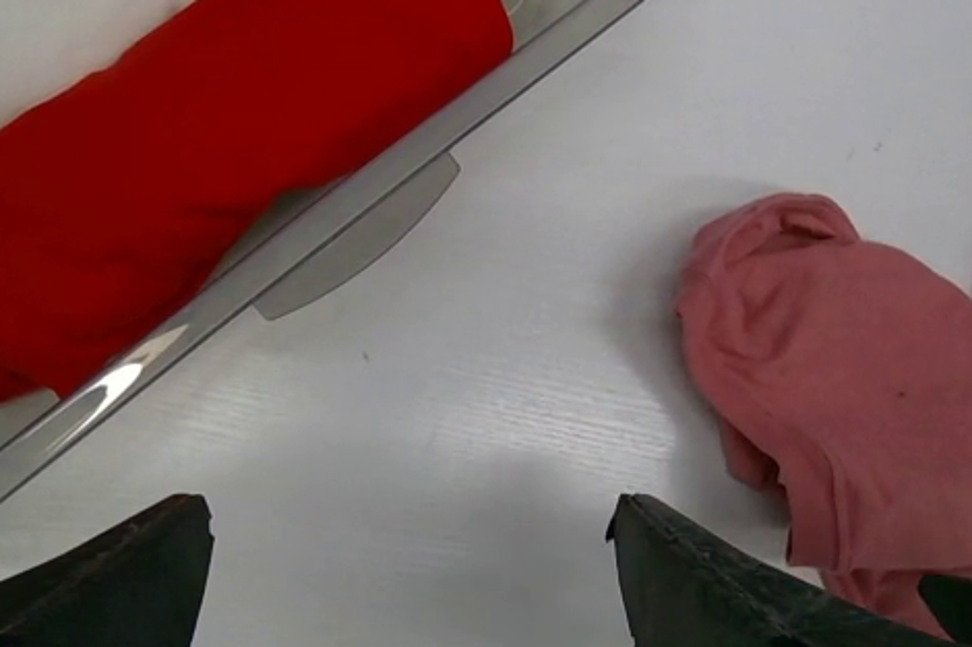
* **claw tip to the cloth located at x=48, y=244 distance:** 0.218 meters
